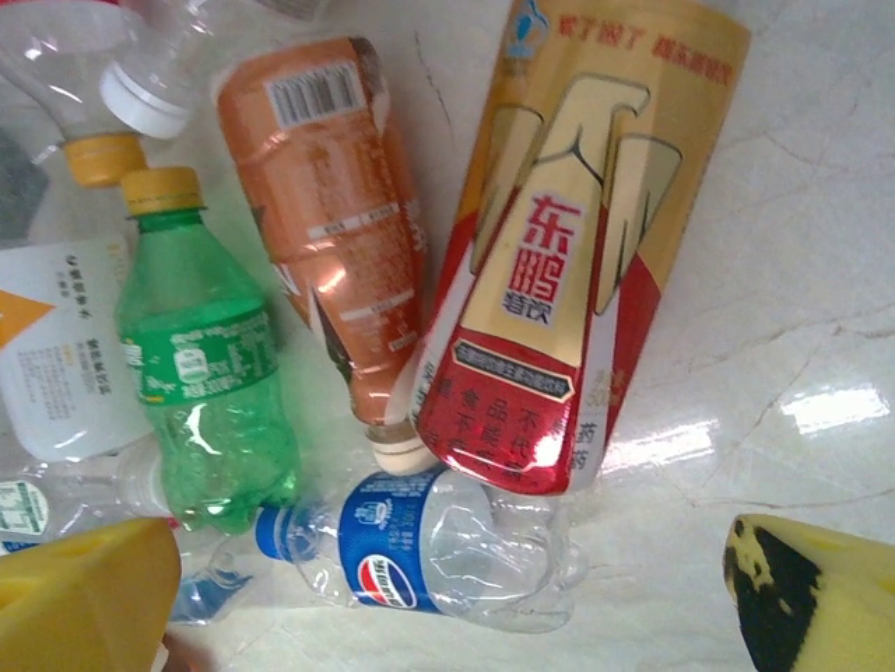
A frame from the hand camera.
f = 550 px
In image terms, is the gold-red bottle near [574, 280] left of the end effector? nope
What planar move lines the claw up with the brown-orange bottle near [337, 210], no forward motion (centimetres)? Move the gripper 3.5 centimetres to the left and 3.1 centimetres up.
State whether the green bottle near [203, 380] appears left or right of the gripper. Going by the photo, left.
By how much, and which way, is the blue-label bottle near [435, 553] off to the side of the gripper (centimetres)? Probably 0.4 centimetres to the left.
Give me the fingertip distance to the white bottle near [42, 352]. Answer in centimetres. Approximately 23.3 centimetres.
In the camera on the hand, the gold-red bottle near [574, 280] is how much up or down from the gripper center line (centimetres)? A correction of 2.2 centimetres up.
Find the depth of the green bottle near [203, 380]. Answer in centimetres. 22.2 centimetres.
how far till the fingertips are even with the gold-red bottle near [574, 280]
Answer in centimetres. Around 6.9 centimetres to go.
